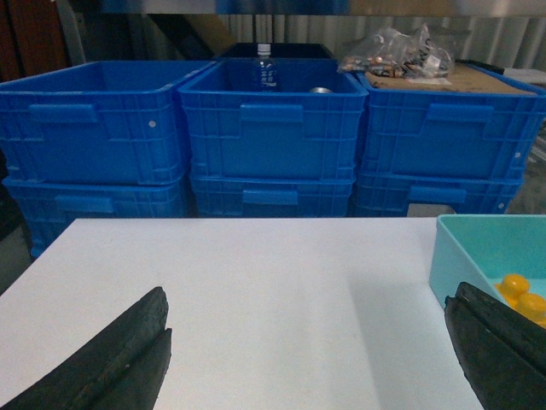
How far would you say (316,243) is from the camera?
1.808 ft

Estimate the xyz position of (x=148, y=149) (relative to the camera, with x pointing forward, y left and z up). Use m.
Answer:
(0.566, 0.219, 0.105)

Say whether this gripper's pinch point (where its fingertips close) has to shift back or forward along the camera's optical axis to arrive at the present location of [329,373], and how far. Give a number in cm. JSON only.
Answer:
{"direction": "forward", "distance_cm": 24.9}

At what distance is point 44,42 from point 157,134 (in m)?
0.549

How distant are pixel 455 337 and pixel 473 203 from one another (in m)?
0.664

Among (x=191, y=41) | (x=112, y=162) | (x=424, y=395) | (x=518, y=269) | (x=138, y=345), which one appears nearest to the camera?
(x=138, y=345)

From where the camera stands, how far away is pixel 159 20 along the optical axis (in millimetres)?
1274

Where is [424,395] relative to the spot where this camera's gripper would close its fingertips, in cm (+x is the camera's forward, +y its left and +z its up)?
(22.8, -12.8, -15.2)

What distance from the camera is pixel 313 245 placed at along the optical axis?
54.6 cm

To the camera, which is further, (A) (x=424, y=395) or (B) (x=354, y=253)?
(B) (x=354, y=253)

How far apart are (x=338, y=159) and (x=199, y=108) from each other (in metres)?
0.254

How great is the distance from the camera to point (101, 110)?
53.5 centimetres

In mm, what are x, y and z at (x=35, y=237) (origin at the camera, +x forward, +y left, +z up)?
(677, 484, -46)

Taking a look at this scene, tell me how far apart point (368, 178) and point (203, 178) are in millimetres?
313

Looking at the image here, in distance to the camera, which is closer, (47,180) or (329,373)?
(329,373)

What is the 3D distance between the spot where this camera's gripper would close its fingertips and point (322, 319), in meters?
0.333

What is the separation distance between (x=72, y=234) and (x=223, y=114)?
0.319 m

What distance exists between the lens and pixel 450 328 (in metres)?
0.102

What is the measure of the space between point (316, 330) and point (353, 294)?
0.264ft

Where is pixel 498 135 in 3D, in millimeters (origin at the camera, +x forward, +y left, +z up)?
(610, -387, 139)

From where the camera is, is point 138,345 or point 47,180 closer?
point 138,345

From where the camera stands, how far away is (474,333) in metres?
0.090

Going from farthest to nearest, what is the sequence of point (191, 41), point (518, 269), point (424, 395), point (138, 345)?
point (191, 41), point (518, 269), point (424, 395), point (138, 345)

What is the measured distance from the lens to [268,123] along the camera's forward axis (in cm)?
58.1

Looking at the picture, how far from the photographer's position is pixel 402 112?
0.605 meters

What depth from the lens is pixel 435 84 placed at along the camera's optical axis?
722mm

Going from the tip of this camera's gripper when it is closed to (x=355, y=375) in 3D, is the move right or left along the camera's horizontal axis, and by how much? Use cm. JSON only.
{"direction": "right", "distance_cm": 6.6}
